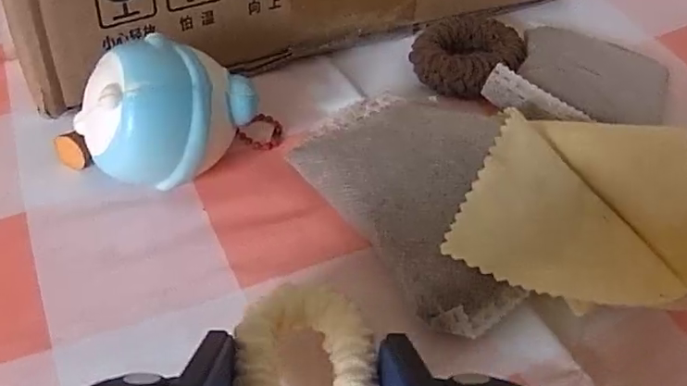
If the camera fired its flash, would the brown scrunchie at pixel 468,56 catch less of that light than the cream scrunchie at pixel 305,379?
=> Yes
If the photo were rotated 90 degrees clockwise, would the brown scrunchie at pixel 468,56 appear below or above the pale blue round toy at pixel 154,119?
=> Below
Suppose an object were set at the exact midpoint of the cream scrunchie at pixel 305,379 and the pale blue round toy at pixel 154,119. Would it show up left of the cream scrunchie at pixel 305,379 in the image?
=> Yes
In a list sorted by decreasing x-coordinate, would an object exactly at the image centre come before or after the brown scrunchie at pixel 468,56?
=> After
